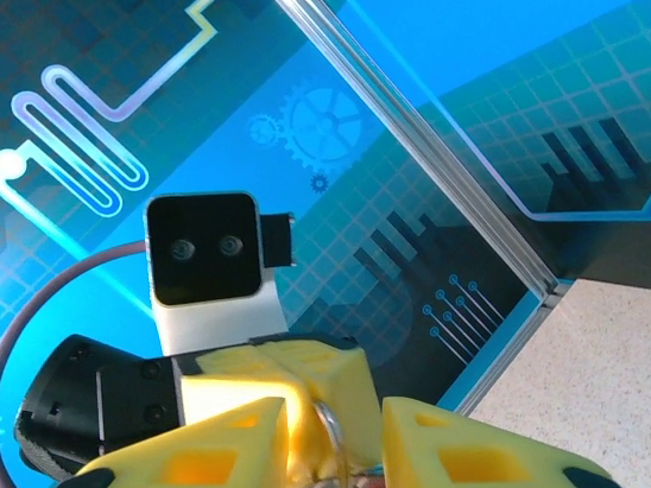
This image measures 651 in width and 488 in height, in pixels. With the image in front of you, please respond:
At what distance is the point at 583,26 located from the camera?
44.4 centimetres

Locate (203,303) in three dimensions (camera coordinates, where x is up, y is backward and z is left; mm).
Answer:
(-23, -178, 47)

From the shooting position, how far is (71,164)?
0.66 m

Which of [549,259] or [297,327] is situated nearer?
[297,327]

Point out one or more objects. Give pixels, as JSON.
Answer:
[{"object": "silvery rings", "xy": [327, 428]}]

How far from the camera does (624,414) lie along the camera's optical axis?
562 millimetres

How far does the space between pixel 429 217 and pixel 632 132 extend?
0.37 m

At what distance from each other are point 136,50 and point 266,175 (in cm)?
25.9

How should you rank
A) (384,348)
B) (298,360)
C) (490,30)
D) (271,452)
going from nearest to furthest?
(271,452) → (298,360) → (490,30) → (384,348)

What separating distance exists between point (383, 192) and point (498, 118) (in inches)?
9.00

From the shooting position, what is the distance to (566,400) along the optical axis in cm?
63.8

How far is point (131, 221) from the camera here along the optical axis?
687mm

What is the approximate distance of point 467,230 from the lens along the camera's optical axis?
84.4 cm

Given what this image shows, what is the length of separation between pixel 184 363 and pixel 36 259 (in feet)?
2.09

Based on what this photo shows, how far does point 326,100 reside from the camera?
75.9 cm

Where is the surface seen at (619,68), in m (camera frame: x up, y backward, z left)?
(0.172, -0.449, -0.287)

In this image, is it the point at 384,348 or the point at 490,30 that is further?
the point at 384,348

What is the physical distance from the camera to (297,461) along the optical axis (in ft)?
0.31
